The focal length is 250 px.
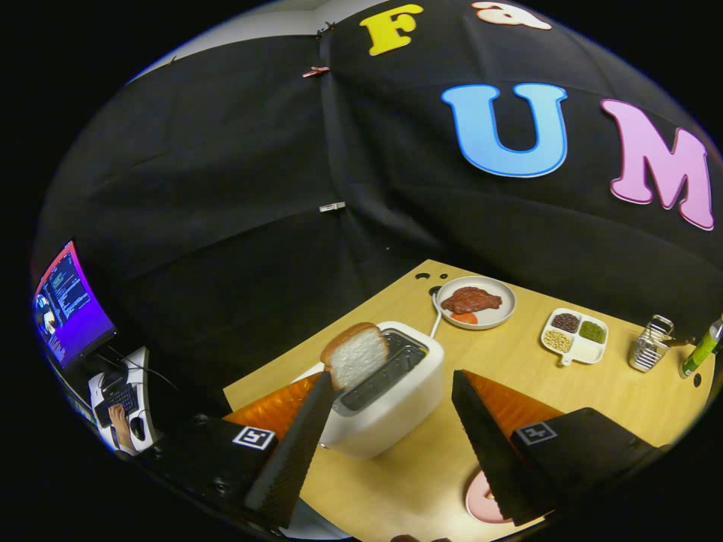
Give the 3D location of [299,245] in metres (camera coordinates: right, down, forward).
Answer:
(-0.226, -0.105, 0.870)

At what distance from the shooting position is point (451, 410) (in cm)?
33.9

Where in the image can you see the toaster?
(388, 399)

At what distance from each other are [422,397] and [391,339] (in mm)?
101

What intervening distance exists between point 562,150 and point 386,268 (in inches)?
31.81

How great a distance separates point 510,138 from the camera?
434 mm

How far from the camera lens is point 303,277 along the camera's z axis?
91.3cm

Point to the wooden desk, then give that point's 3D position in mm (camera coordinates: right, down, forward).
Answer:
[508,361], at (285, 206, 393)

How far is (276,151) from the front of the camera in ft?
2.329

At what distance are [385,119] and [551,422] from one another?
34.47 inches

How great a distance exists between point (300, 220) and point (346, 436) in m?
0.783

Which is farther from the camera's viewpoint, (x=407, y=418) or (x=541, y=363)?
(x=541, y=363)

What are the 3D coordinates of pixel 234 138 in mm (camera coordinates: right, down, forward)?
(-426, -486, 602)

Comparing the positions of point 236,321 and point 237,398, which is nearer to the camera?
point 237,398

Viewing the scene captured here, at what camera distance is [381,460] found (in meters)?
0.282

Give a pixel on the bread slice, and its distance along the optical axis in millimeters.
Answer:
[355, 355], 259 millimeters

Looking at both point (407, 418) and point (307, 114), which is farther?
point (307, 114)

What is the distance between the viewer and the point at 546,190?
17.33 inches

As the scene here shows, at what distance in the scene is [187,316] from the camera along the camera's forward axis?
0.669m

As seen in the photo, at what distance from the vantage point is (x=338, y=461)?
0.956 ft
